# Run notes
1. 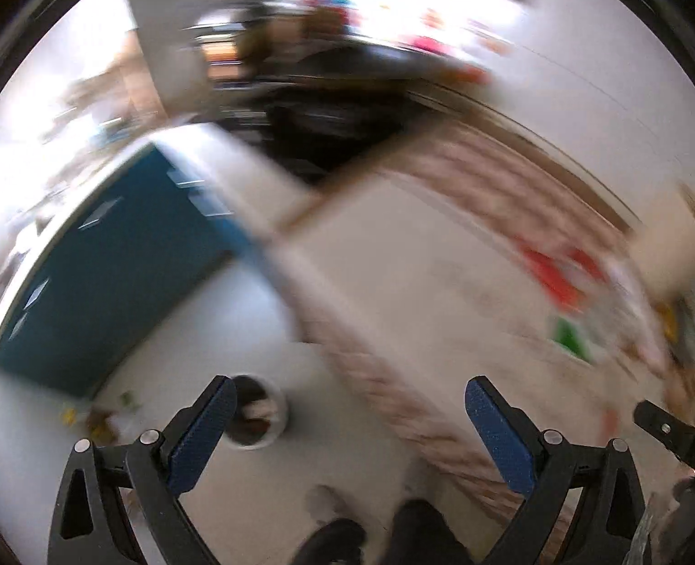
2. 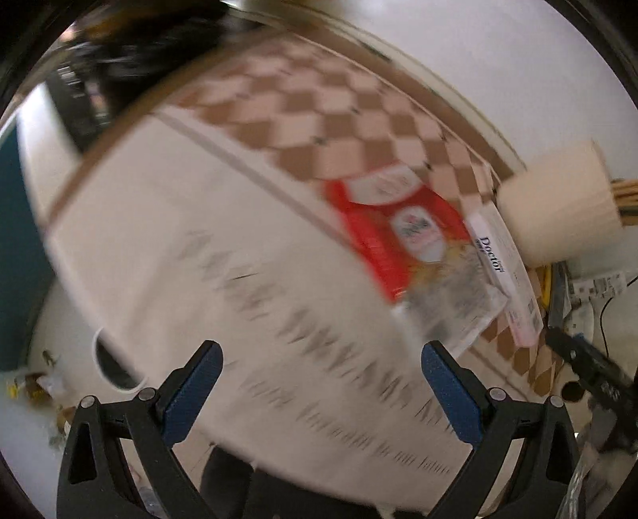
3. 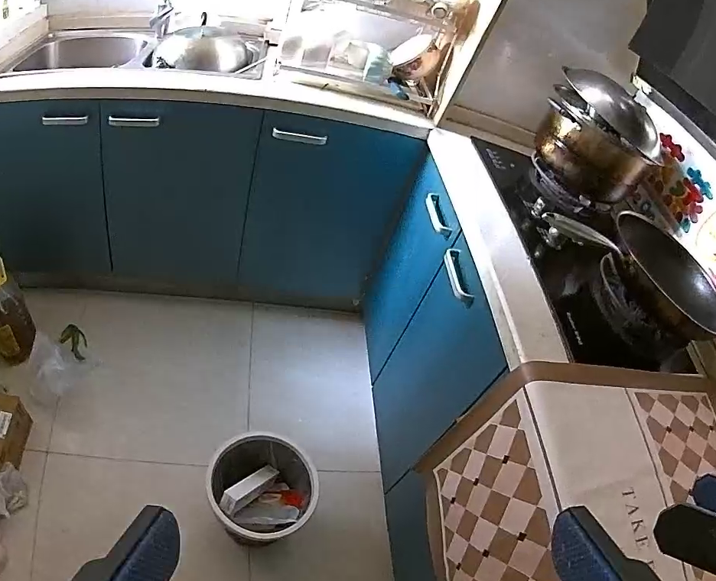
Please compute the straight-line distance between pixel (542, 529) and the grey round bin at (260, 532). Roughly 671 millimeters.
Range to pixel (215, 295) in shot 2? Roughly 197 millimeters.
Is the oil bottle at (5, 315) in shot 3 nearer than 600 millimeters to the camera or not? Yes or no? No.
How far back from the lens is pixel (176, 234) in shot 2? Roughly 195 millimeters.
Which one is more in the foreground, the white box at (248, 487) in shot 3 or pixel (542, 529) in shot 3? Pixel (542, 529) in shot 3.
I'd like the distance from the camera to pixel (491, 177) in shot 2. Roughly 327 millimeters.
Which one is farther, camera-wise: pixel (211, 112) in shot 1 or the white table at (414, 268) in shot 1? Pixel (211, 112) in shot 1.
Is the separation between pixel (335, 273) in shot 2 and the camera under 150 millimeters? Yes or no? No.
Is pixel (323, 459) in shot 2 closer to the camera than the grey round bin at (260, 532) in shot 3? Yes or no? Yes.
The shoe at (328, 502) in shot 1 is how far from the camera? Roughly 784 millimeters.
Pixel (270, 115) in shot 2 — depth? Roughly 244 millimeters.
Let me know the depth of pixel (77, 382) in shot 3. Roughly 1207 millimeters.
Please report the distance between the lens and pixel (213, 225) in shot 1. Roughly 1109 millimeters.
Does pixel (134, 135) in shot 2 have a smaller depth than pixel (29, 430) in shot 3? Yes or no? Yes.
